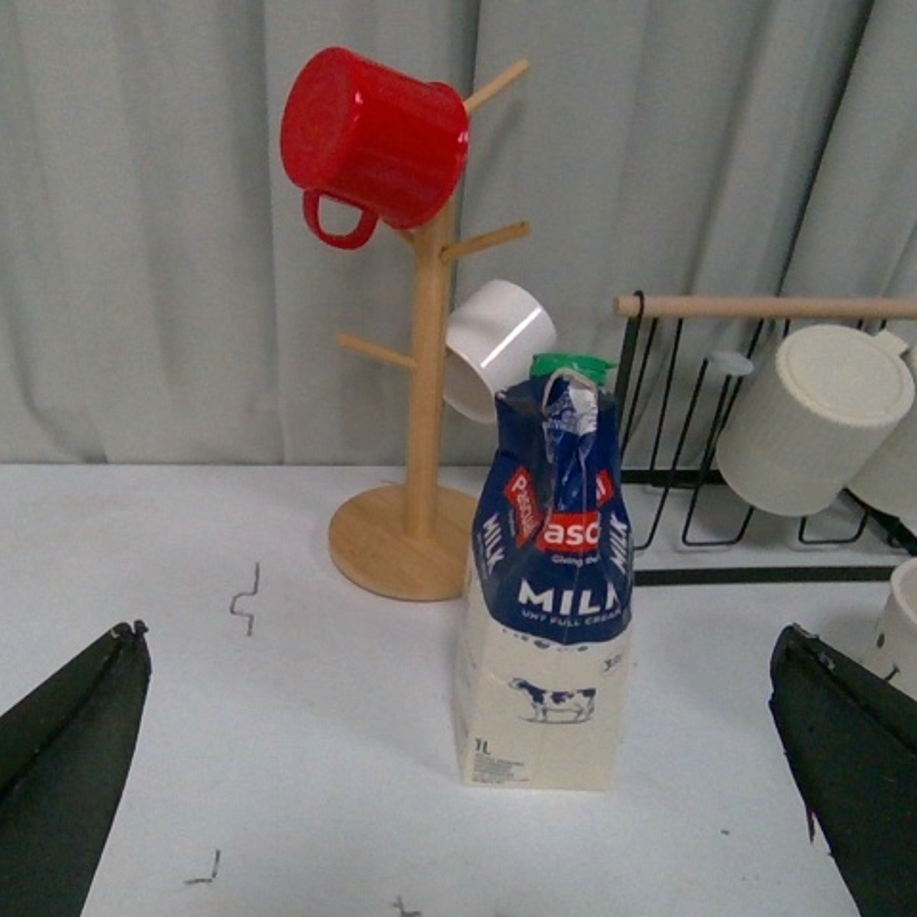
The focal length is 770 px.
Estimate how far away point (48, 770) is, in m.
0.075
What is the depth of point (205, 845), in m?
0.347
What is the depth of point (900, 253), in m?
0.518
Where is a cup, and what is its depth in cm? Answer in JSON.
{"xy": [373, 138], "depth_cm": 34.6}
